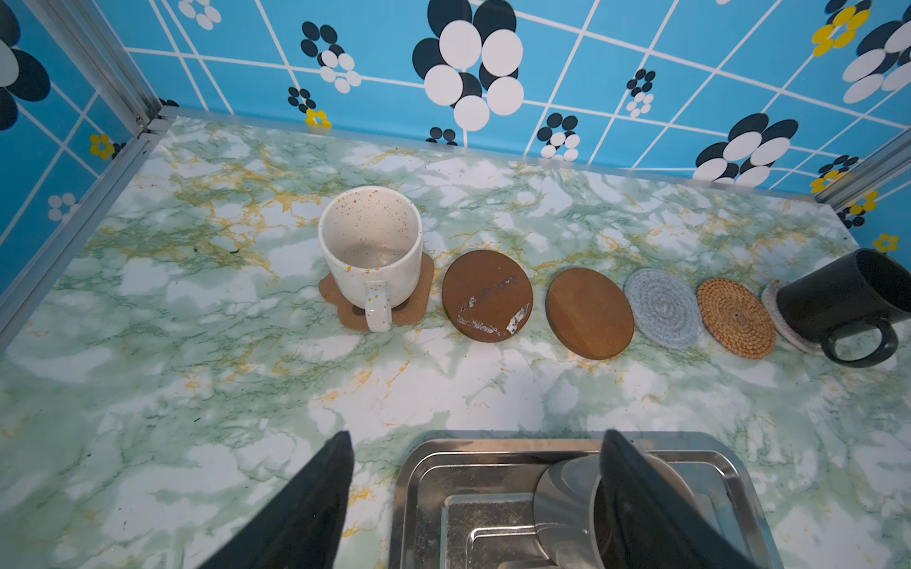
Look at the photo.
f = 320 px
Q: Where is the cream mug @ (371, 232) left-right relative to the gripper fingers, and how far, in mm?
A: Left: 111mm
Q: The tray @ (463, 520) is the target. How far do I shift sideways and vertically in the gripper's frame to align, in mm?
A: Left: 9mm, down: 219mm
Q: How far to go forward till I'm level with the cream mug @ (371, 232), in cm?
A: 27.3cm
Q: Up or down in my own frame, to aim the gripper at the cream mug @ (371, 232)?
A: Down
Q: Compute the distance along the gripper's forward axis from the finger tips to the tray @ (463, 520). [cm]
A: 9.1cm
